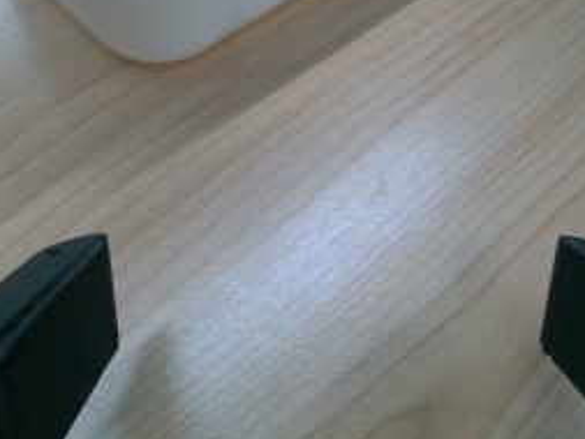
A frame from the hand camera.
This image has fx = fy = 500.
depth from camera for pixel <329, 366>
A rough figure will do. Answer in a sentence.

Pixel <329, 366> lies at roughly 4 in from the camera.

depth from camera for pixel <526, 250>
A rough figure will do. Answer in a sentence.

Pixel <526, 250> lies at roughly 5 in from the camera.

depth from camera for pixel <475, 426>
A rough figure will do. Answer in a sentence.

Pixel <475, 426> lies at roughly 4 in from the camera.

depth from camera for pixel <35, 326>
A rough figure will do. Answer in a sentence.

Pixel <35, 326> lies at roughly 3 in from the camera.

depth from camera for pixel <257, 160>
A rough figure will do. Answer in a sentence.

Pixel <257, 160> lies at roughly 6 in from the camera.

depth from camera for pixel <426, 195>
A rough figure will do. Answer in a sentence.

Pixel <426, 195> lies at roughly 5 in from the camera.

